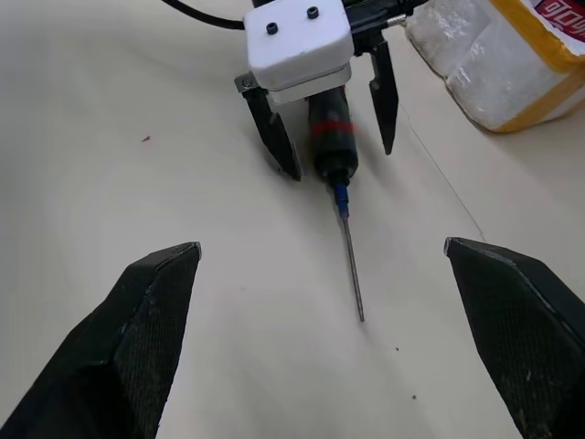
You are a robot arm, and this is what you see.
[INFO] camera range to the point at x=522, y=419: 6.8cm
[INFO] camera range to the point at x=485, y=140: 35.2cm
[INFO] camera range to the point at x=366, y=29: 19.4cm
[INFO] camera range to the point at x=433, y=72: 37.7cm
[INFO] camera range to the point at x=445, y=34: 34.5cm
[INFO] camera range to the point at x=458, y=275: 9.6cm
